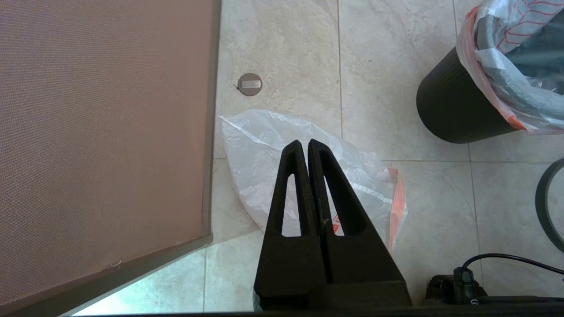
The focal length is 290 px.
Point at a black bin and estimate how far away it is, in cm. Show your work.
Position in the image: (459, 115)
Edge pixels: (429, 73), (480, 139)
Apparent size = sqrt((480 - 429)**2 + (139 - 73)**2) = 83 px
True size ~ 18.0 cm
Distance = focal length * true size / apparent size = 290 * 18.0 / 83 = 62.9 cm
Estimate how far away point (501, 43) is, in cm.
49.1
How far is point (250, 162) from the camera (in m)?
0.52
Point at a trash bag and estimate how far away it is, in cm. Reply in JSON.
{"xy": [259, 131], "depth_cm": 53.3}
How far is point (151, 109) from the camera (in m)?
0.37
